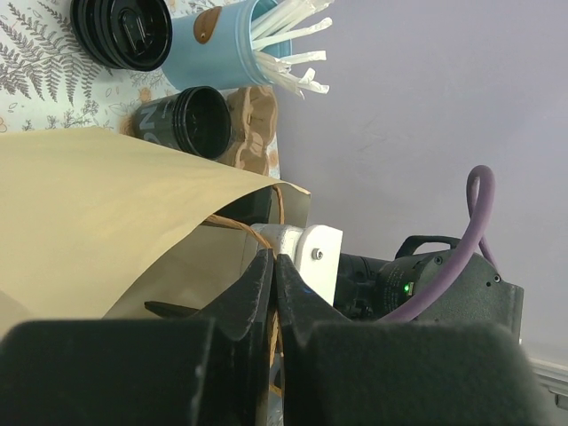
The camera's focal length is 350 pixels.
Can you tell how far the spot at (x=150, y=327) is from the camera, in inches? 1.3 inches
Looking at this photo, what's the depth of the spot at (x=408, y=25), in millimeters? 622 millimeters
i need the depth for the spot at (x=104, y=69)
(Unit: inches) 16.5 inches
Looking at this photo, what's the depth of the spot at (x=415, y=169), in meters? 0.701 meters
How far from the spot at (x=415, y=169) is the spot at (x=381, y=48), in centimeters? 24.3 centimeters
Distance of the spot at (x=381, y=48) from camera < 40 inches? yes
